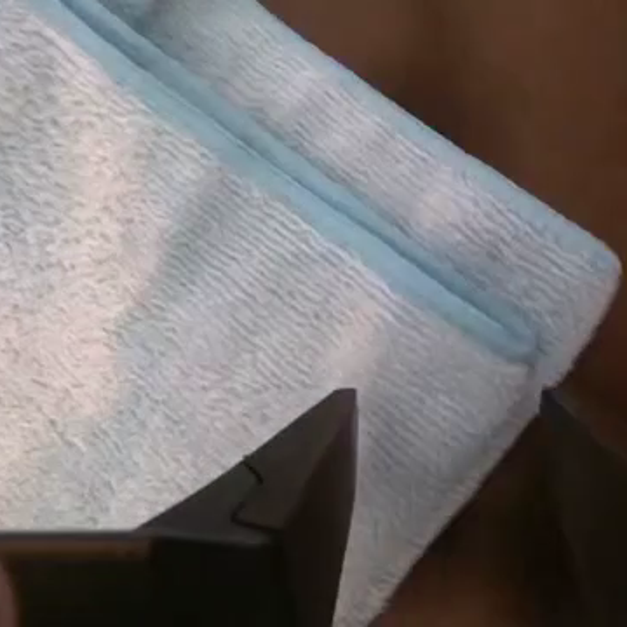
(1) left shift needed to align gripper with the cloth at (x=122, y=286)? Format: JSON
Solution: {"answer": true}
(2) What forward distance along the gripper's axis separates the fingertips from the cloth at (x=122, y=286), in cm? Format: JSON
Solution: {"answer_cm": 3.2}
